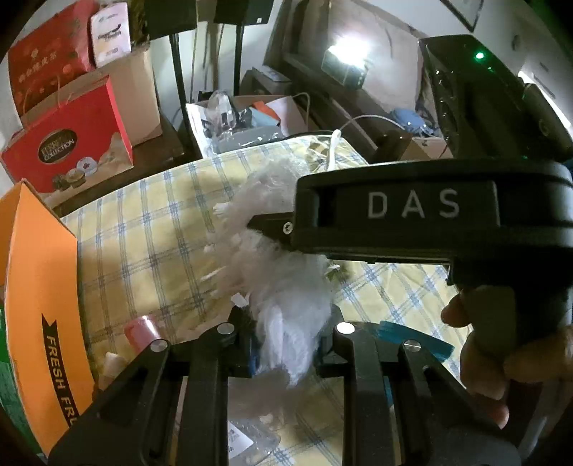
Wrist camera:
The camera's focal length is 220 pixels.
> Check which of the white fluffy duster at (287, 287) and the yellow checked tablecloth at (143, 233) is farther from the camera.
The yellow checked tablecloth is further away.
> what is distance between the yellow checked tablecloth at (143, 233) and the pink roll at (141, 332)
It's about 3.8 inches.
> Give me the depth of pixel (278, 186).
Estimated at 5.2 inches.
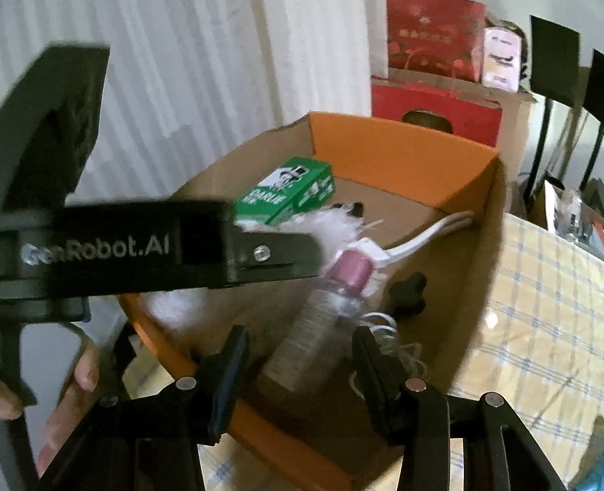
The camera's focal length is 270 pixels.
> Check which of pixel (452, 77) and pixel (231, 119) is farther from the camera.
Pixel (452, 77) is further away.
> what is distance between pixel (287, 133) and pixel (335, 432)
It's about 12.4 inches.
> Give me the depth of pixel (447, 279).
Estimated at 8.9 inches.
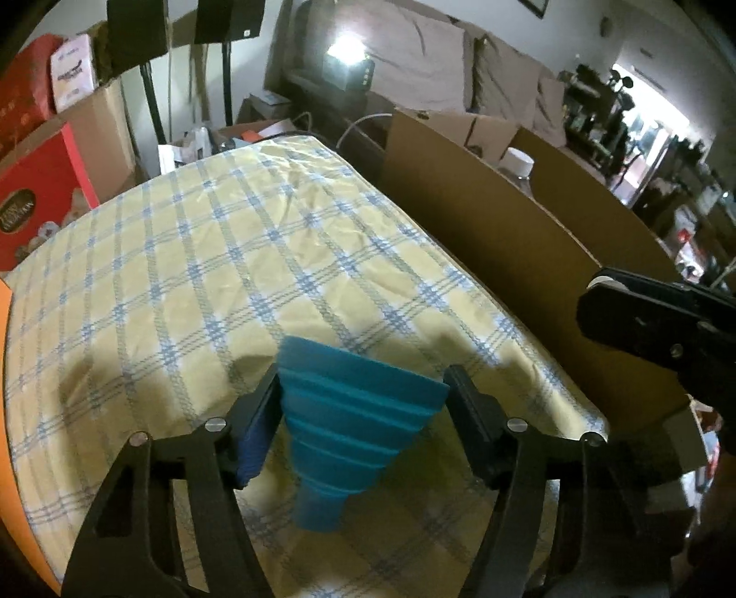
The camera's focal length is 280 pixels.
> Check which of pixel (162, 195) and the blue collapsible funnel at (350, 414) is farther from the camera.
Pixel (162, 195) is further away.
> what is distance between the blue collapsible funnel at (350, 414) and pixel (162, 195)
It's about 9.3 inches.
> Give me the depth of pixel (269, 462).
Estimated at 4.0 inches.
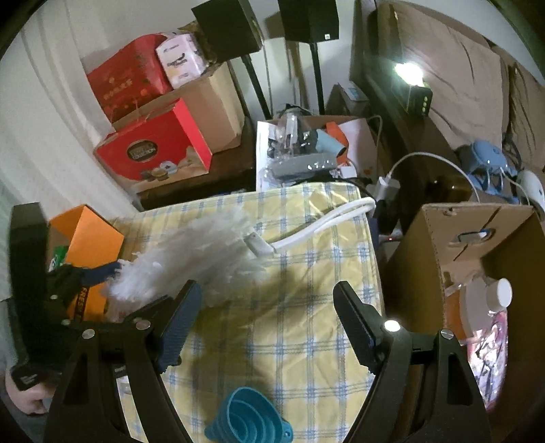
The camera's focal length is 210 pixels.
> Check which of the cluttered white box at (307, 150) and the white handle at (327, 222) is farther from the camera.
The cluttered white box is further away.
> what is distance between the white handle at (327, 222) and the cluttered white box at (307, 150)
It's about 12.9 inches.
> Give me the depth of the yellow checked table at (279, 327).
Estimated at 7.2 inches.
